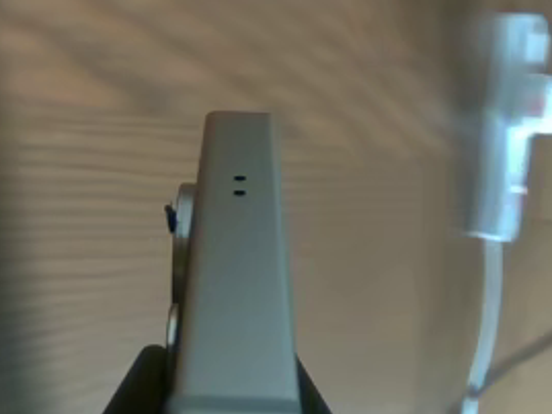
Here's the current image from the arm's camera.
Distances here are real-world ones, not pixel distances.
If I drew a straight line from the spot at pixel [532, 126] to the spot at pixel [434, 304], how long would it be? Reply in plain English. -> Somewhere around 0.18 meters.
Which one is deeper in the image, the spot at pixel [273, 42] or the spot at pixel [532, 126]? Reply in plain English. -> Probably the spot at pixel [532, 126].
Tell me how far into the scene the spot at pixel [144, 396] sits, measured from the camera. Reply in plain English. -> The spot at pixel [144, 396] sits about 0.08 meters away.
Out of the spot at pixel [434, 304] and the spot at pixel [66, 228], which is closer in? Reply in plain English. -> The closer one is the spot at pixel [66, 228].
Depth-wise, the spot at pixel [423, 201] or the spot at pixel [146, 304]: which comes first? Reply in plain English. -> That would be the spot at pixel [146, 304].
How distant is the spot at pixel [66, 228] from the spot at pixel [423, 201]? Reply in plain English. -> 0.34 meters
